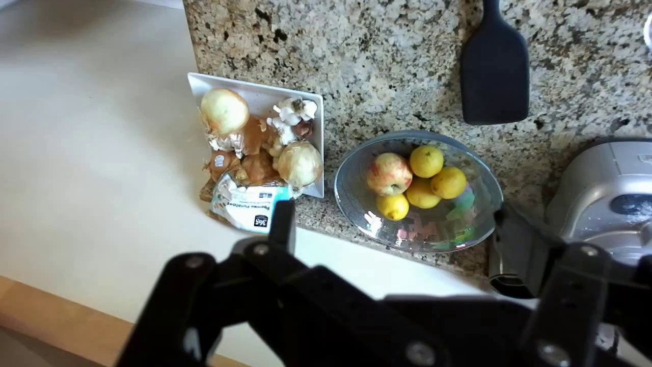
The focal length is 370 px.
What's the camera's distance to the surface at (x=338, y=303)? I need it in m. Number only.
0.086
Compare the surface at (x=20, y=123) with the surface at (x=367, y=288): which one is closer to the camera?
surface at (x=367, y=288)
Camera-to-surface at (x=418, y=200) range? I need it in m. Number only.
0.721
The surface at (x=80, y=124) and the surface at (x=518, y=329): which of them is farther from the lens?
surface at (x=80, y=124)
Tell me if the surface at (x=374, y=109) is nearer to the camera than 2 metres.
Yes.
